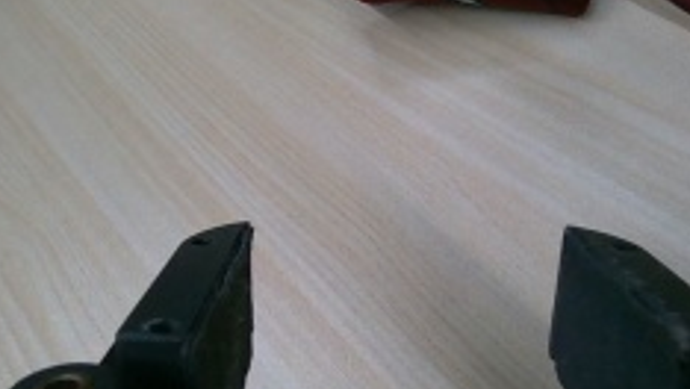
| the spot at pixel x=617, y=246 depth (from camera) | 91 mm |
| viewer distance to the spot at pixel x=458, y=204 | 164 mm |
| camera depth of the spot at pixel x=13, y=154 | 228 mm |
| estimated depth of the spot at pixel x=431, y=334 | 153 mm |
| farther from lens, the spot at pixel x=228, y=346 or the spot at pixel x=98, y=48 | The spot at pixel x=98, y=48 |
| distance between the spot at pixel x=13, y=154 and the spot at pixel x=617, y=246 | 210 mm |
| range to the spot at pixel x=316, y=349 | 161 mm |
